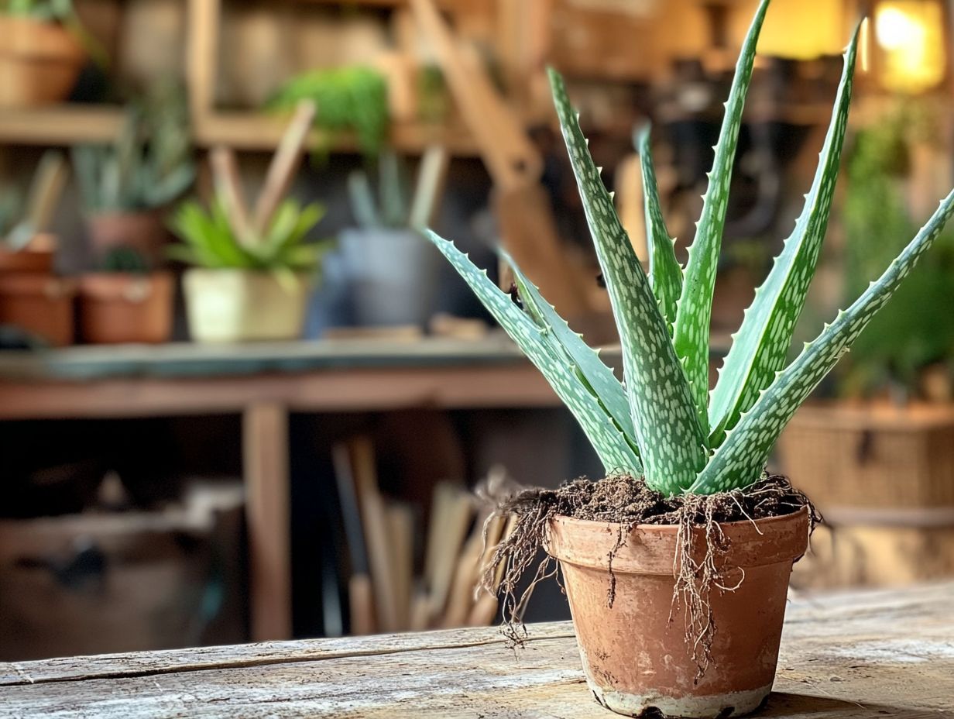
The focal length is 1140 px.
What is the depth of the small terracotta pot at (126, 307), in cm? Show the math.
Opposite edges: (81, 307), (174, 307)
Actual span ≈ 18.4 cm
Span in the image = 174 - 81 = 93 px
Depth = focal length · actual span / span in the image = 1140 · 18.4 / 93 = 225.5 cm
